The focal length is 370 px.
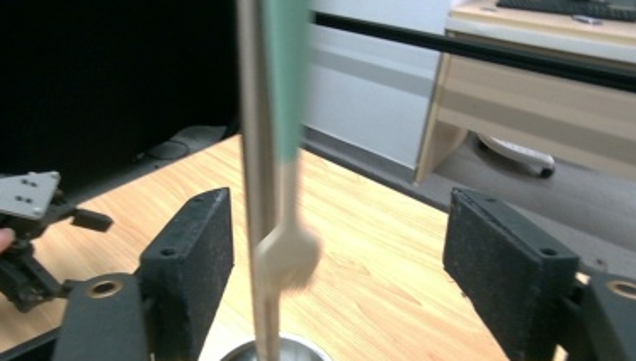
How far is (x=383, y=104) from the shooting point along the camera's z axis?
1.70m

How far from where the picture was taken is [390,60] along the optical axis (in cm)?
158.1

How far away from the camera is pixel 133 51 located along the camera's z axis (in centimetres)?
141.9

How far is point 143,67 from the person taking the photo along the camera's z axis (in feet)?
4.84

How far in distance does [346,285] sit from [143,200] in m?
0.35

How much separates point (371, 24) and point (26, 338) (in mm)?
1203

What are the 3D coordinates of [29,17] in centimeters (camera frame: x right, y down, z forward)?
(-89.1, -50.2, 112.2)

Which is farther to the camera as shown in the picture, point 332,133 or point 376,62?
point 332,133

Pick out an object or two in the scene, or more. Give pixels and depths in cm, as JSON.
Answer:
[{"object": "utensil", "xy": [286, 247], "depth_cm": 11.4}]

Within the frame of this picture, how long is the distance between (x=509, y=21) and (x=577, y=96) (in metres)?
0.33

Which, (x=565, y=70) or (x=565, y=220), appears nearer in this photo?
(x=565, y=70)

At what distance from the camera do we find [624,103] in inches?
45.92

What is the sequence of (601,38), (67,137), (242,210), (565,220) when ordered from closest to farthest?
1. (242,210)
2. (601,38)
3. (67,137)
4. (565,220)

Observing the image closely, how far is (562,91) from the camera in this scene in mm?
1259

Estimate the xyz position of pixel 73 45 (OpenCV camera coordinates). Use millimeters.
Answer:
(-836, -463, 1245)

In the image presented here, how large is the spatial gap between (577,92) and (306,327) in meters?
1.28

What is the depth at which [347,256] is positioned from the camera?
0.50 meters

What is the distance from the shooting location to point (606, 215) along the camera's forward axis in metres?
1.63
